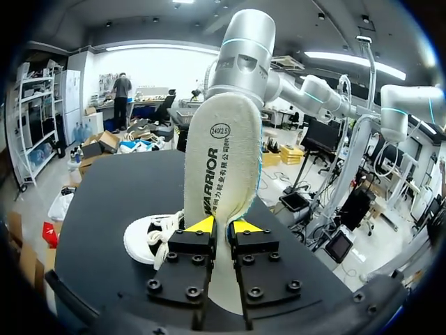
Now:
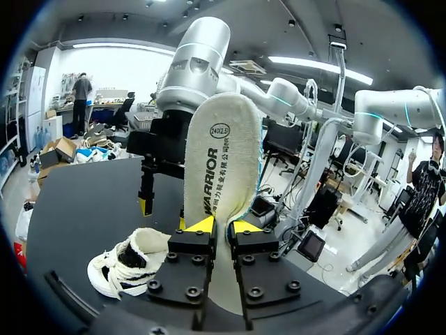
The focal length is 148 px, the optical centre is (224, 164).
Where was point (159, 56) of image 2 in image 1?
[197, 54]
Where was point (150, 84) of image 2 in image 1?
[191, 82]
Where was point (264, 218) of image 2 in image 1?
[298, 214]
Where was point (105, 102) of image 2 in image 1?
[146, 99]
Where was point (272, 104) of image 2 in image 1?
[306, 101]
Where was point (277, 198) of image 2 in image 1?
[313, 195]
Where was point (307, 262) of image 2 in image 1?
[332, 262]
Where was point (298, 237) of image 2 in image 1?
[328, 236]
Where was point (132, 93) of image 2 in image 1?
[173, 91]
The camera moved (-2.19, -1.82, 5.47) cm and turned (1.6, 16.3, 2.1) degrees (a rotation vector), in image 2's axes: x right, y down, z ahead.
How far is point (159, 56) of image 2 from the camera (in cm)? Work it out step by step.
Match in image 1: (197, 54)
Lens distortion: too large to triangulate
Depth by eye ≈ 337.2 cm
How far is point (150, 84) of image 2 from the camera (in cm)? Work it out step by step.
Match in image 1: (191, 82)
Lens distortion: too large to triangulate
Depth by eye ≈ 366.8 cm
